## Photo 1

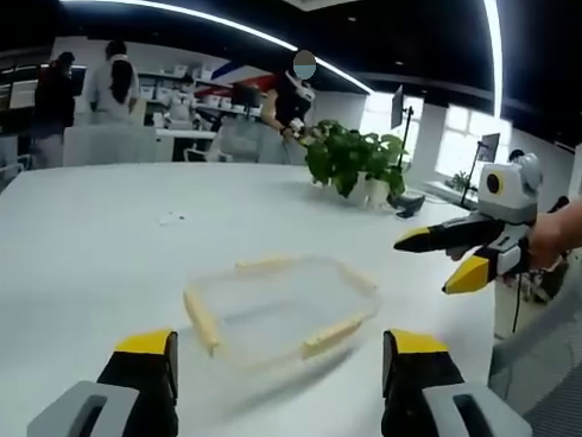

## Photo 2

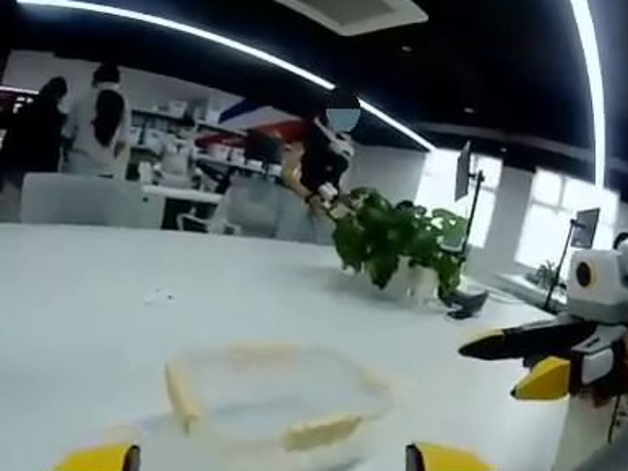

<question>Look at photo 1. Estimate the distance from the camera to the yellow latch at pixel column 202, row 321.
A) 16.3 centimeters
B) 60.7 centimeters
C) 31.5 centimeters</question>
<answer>A) 16.3 centimeters</answer>
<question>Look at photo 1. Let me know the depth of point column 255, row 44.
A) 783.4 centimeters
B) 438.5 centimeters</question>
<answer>B) 438.5 centimeters</answer>
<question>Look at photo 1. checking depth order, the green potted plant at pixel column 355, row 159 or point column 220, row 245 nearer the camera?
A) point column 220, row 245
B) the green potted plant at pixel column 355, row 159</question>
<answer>A) point column 220, row 245</answer>
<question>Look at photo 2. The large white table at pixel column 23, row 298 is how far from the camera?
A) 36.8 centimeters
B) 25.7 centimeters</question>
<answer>A) 36.8 centimeters</answer>
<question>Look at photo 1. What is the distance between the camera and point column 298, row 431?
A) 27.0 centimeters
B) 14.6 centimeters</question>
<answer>B) 14.6 centimeters</answer>
